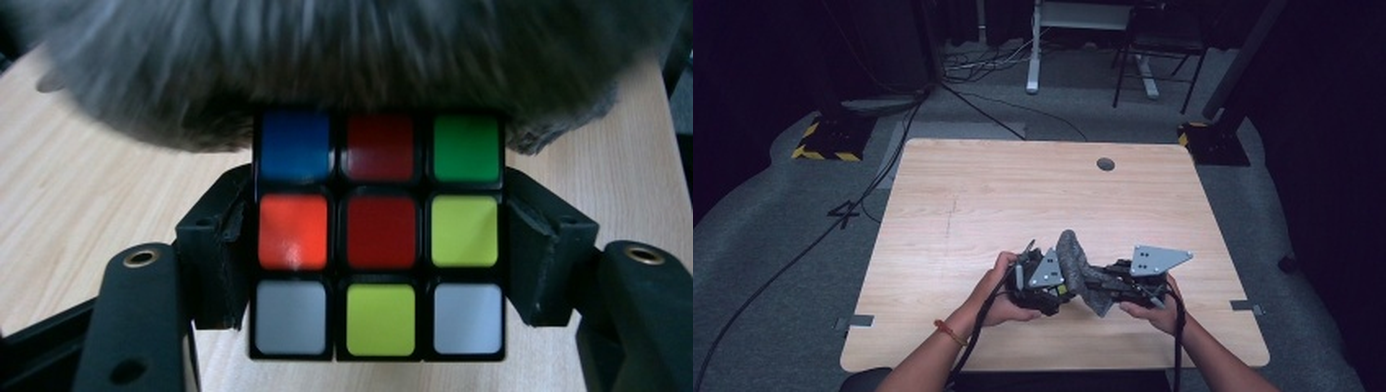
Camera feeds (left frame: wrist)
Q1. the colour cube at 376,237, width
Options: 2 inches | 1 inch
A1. 2 inches

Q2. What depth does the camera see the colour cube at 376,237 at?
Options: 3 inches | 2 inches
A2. 3 inches

